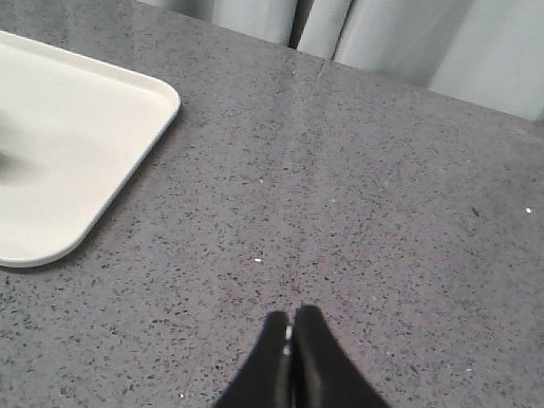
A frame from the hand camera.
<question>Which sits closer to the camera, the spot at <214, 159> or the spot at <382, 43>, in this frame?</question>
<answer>The spot at <214, 159>.</answer>
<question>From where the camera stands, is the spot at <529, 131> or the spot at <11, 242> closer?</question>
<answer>The spot at <11, 242>.</answer>
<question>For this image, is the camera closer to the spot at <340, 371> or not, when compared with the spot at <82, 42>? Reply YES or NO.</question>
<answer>YES.</answer>
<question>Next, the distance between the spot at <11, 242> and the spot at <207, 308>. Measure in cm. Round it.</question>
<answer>About 12cm.</answer>
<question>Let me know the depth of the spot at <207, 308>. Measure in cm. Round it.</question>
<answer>About 31cm.</answer>
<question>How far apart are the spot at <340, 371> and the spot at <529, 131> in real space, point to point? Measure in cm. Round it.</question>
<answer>About 54cm.</answer>
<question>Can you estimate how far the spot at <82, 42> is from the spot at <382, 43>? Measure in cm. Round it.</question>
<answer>About 30cm.</answer>
